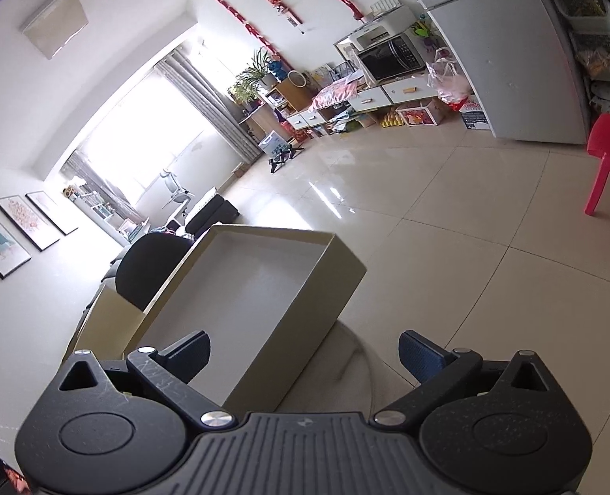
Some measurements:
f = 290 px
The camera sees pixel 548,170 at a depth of 0.91 m.
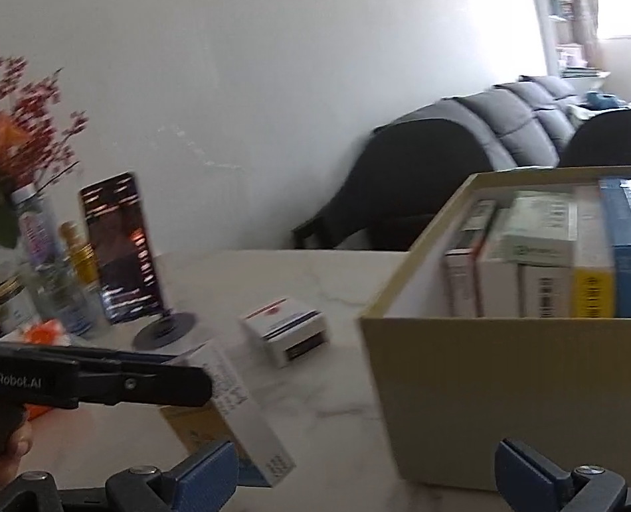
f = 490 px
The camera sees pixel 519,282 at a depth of 0.35 m.
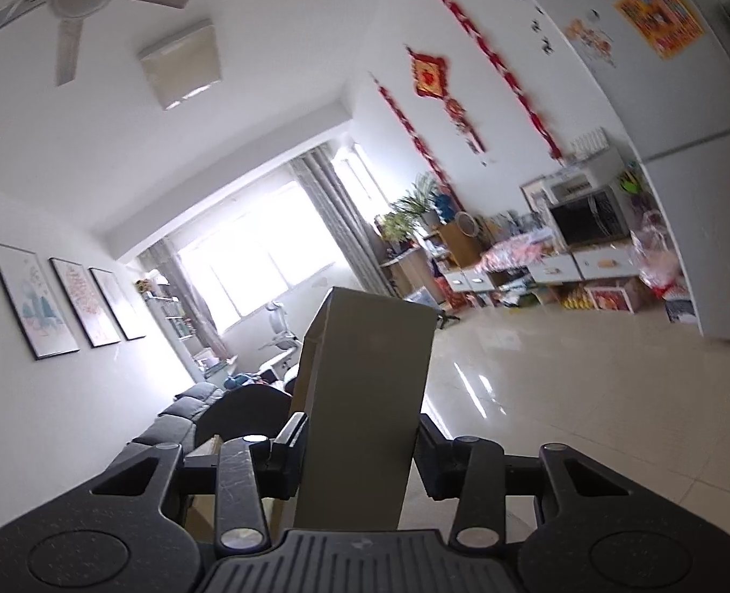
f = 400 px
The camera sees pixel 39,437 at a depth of 1.14 m.
